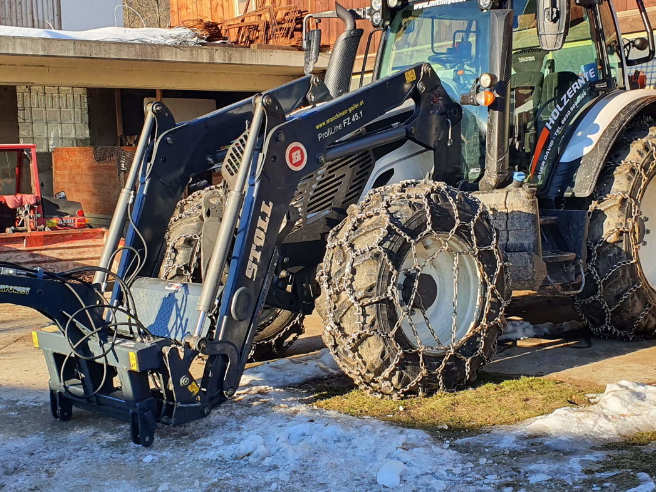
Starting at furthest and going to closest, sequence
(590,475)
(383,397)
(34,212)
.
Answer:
(34,212), (383,397), (590,475)

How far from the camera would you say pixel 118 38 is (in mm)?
13596

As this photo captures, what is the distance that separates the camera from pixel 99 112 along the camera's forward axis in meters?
17.1

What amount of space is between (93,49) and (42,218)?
2.34 meters

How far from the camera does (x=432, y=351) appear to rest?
216 inches

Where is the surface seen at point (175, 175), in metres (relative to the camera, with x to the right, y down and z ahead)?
(-0.95, -0.44, 6.13)

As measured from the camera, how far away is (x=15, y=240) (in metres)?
12.0

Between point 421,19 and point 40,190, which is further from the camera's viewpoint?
point 40,190

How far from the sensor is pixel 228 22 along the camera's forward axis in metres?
16.8

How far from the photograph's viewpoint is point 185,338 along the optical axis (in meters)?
5.05

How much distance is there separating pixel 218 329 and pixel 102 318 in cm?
67

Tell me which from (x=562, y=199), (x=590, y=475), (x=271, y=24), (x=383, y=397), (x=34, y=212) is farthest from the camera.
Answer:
(x=271, y=24)

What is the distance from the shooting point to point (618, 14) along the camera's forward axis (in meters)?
11.3

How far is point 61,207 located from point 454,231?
9531mm

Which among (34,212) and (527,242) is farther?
(34,212)

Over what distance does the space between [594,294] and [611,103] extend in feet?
4.67

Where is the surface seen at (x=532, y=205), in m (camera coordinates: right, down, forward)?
(1.32, -0.26, 6.23)

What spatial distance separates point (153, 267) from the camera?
6086 mm

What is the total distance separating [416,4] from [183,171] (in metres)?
2.18

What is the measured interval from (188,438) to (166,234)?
1645 millimetres

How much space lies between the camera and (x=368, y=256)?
530cm

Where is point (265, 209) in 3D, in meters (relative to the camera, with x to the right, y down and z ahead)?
(-0.33, -0.20, 5.22)

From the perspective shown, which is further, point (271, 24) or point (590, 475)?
point (271, 24)
